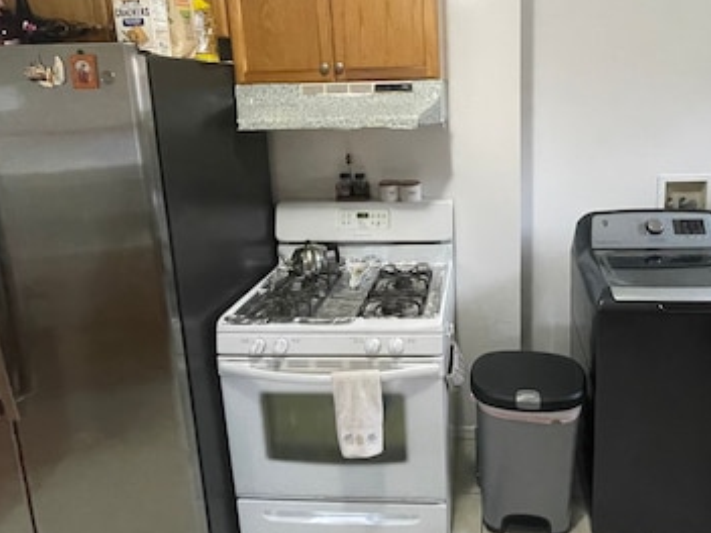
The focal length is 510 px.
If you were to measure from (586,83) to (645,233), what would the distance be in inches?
28.5

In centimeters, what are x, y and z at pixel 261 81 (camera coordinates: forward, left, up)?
(190, 32, 69)

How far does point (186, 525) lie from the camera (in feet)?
6.13

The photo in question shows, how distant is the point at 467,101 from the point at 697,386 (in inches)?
52.9

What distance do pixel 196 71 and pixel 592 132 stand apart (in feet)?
5.36

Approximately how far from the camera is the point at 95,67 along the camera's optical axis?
1.45 metres

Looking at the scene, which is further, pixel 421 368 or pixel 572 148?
pixel 572 148

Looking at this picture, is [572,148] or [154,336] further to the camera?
[572,148]

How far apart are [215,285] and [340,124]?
0.69 m

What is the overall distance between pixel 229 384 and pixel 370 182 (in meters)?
0.96

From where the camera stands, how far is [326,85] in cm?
182

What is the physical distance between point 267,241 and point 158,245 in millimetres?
756

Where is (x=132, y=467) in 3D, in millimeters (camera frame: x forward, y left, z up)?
(1840, 633, -581)

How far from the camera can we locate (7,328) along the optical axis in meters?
1.74

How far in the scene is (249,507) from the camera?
204 cm

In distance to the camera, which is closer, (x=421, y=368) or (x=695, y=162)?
(x=421, y=368)

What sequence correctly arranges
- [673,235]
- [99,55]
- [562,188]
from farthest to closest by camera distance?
[562,188] > [673,235] > [99,55]

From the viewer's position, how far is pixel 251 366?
1.80 metres

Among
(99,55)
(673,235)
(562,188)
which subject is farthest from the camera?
(562,188)

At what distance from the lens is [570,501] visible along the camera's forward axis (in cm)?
188

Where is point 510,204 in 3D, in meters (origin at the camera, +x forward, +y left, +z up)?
(2.09, -0.67, 0.27)

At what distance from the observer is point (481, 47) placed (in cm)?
191

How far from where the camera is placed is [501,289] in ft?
7.27
